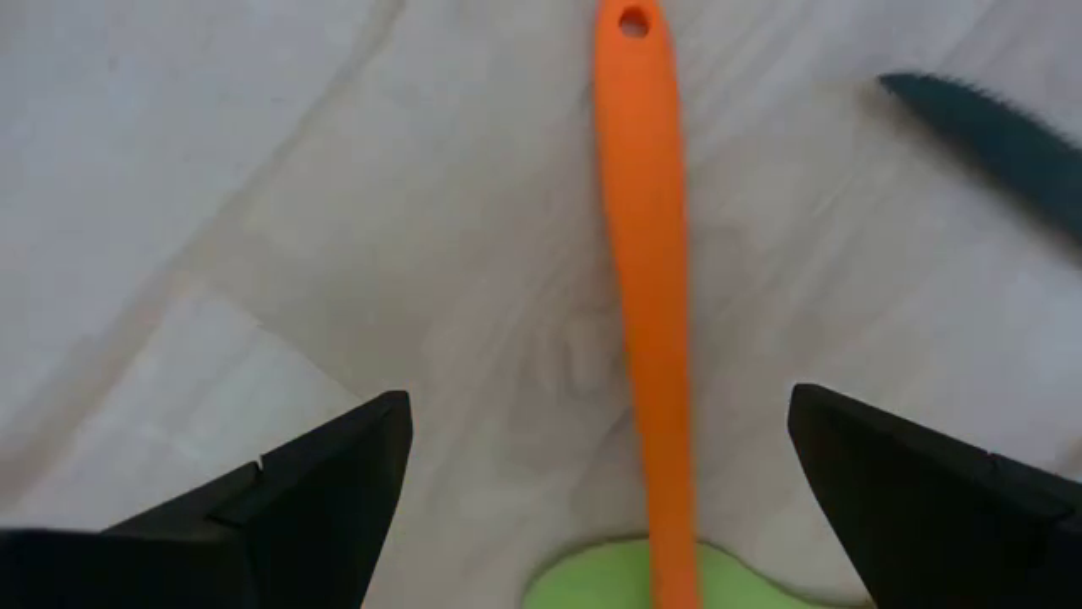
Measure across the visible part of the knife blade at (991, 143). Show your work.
Physical size ≈ 1.4 cm
Opposite edges: (976, 166), (1015, 109)
Size in the image = √((1015 − 976)² + (166 − 109)²) = 69 px
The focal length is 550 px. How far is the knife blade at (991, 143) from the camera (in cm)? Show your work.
Depth = focal length × physical size / size in the image = 550 × 1.4 / 69 = 11.2 cm
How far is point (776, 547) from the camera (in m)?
0.136
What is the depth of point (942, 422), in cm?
13.2
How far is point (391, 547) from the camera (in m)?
0.131
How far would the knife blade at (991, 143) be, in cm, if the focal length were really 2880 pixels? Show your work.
Depth = focal length × physical size / size in the image = 2880 × 1.4 / 69 = 58.4 cm
